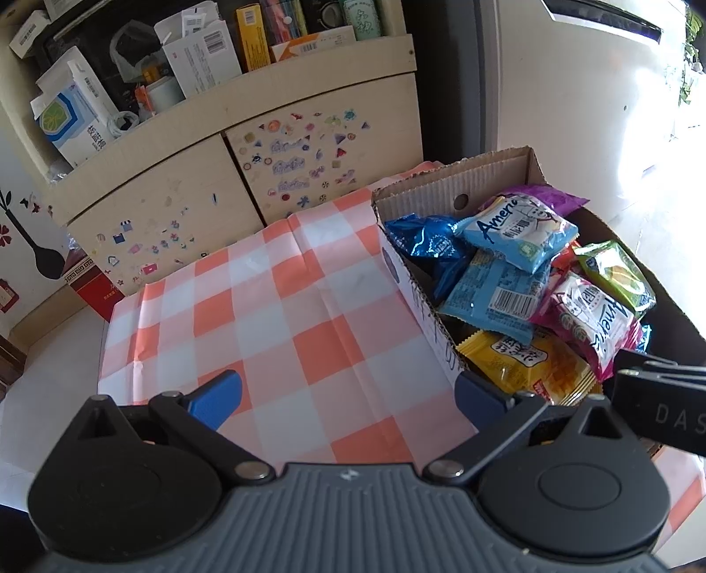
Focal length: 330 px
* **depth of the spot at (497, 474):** 5 cm
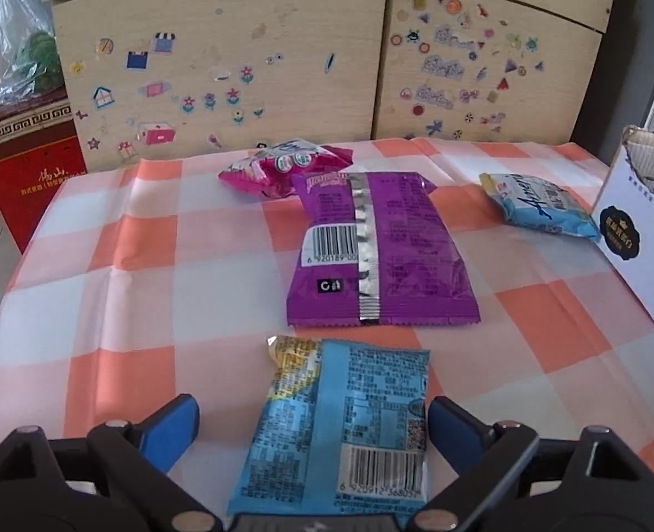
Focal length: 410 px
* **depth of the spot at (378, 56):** 31 cm
